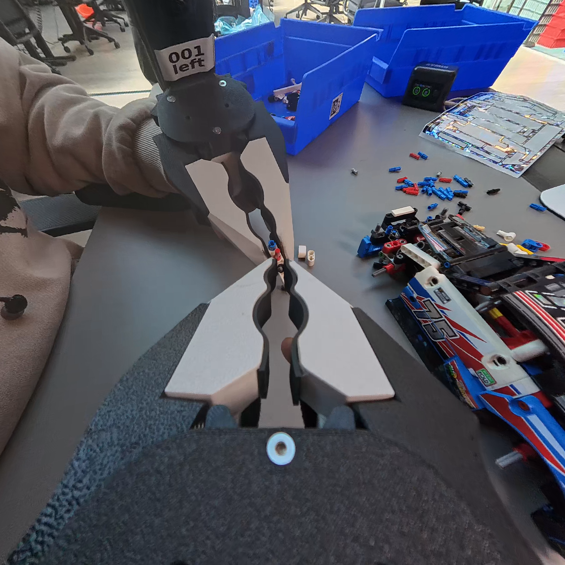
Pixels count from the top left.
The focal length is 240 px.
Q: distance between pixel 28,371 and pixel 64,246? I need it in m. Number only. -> 0.149
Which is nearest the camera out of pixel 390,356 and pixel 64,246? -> pixel 390,356
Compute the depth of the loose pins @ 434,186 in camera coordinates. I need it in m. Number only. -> 0.320
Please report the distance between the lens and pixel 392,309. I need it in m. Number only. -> 0.215
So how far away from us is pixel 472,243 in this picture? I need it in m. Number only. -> 0.199
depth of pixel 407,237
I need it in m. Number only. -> 0.238
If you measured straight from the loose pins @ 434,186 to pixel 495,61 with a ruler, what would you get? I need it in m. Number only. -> 0.436
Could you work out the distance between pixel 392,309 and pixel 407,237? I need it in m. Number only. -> 0.077
